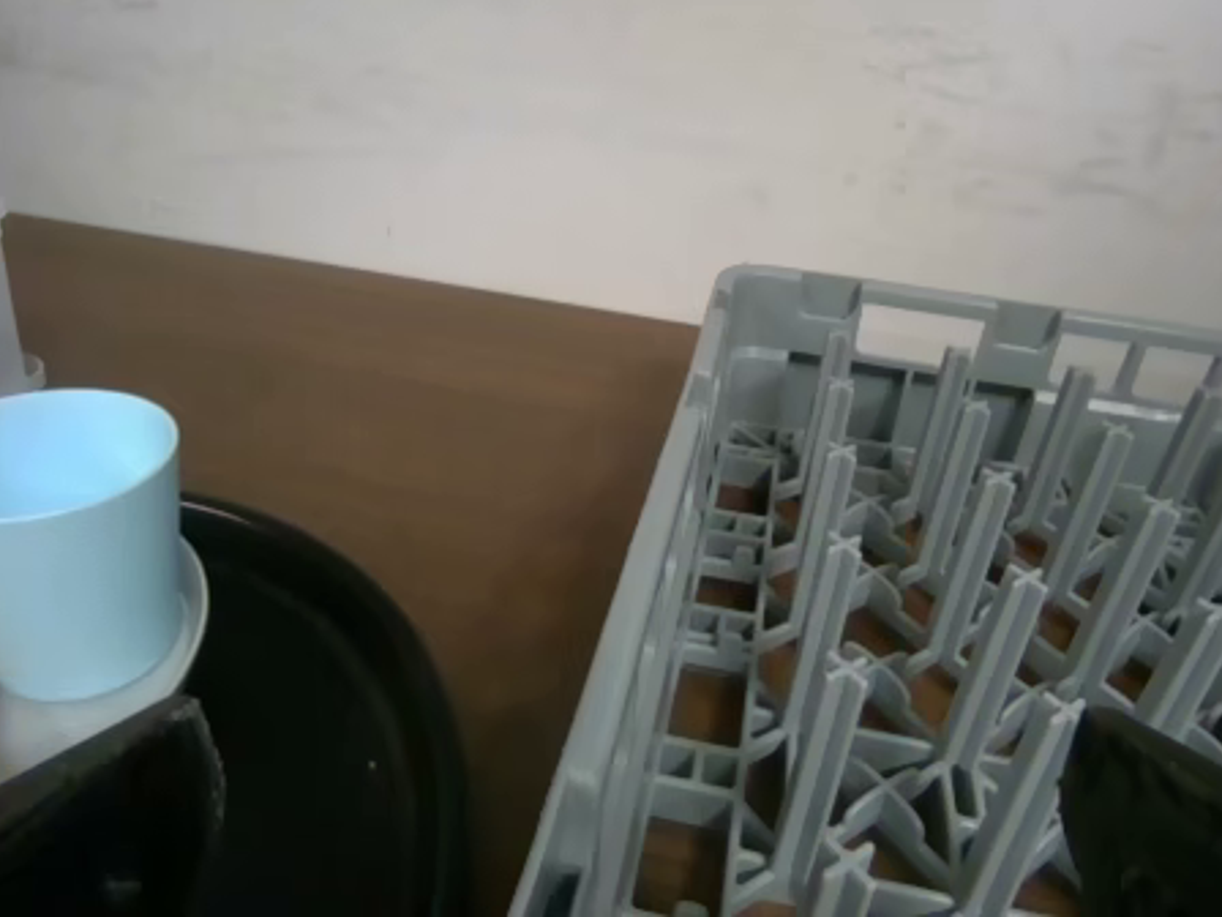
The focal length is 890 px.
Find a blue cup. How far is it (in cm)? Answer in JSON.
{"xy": [42, 536], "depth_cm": 24.3}
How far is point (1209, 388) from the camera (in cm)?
43.0
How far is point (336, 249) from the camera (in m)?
0.677
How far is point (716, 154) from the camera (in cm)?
57.8
